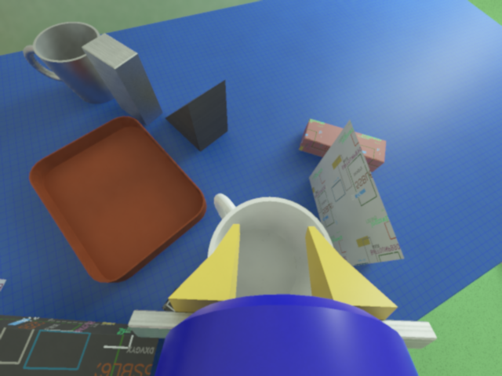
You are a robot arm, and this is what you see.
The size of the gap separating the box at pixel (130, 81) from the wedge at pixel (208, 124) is 0.8 centimeters.
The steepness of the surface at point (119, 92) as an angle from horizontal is 90 degrees.
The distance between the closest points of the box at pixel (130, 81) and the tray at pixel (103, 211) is 0.8 centimeters.
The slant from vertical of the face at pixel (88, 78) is 5 degrees.
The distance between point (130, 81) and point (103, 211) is 15.9 centimeters.
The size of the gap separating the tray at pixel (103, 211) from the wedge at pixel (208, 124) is 3.6 centimeters.
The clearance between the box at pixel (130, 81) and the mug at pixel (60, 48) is 1.7 centimeters.
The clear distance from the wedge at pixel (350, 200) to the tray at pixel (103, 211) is 14.2 centimeters.
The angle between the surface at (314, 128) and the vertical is 90 degrees.
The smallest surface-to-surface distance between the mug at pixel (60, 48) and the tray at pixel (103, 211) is 5.5 centimeters.
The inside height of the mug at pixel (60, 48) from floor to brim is 6.9 centimeters.
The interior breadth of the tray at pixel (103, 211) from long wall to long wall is 13.8 centimeters.
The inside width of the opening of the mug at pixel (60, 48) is 7.1 centimeters.
